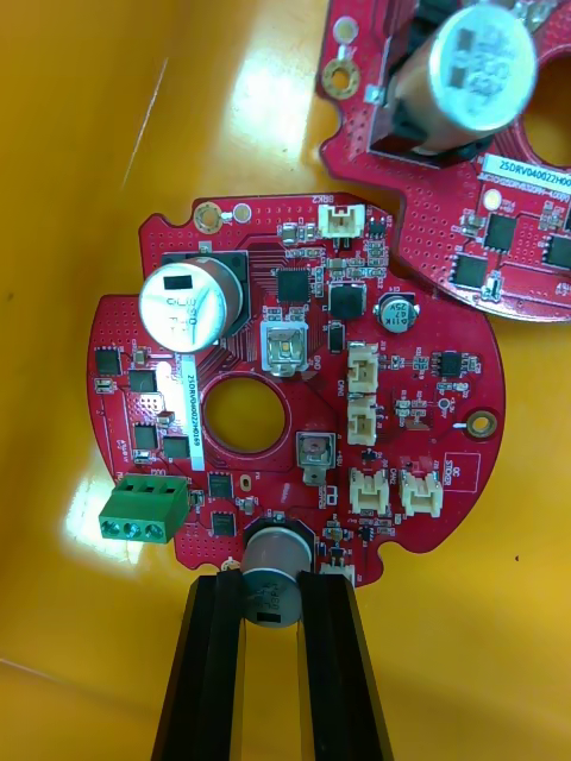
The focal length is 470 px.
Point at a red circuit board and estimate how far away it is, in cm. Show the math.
Position in the image: (431, 434)
Opposite edges: (88, 363), (504, 404)
Size in the image = √((504 - 88)² + (404 - 363)²) = 418 px
Physical size ≈ 9.4 cm
Depth = focal length · physical size / size in the image = 470 · 9.4 / 418 = 10.6 cm
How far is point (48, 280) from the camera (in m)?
0.099
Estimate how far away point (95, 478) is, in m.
0.118
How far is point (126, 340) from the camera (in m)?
0.105
